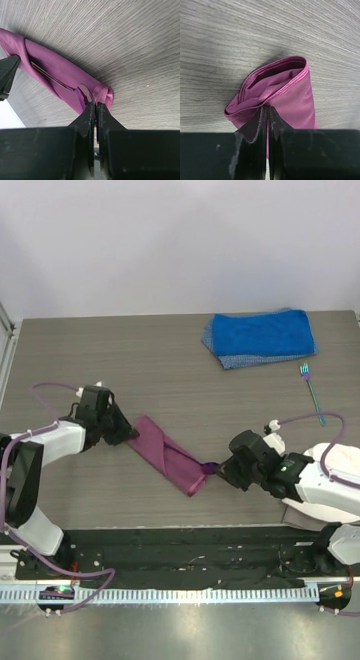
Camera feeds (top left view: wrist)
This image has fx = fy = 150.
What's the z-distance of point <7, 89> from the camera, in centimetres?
Around 31.8cm.
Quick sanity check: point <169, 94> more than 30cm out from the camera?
No.
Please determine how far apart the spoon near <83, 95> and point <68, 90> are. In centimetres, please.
Around 8.9cm.
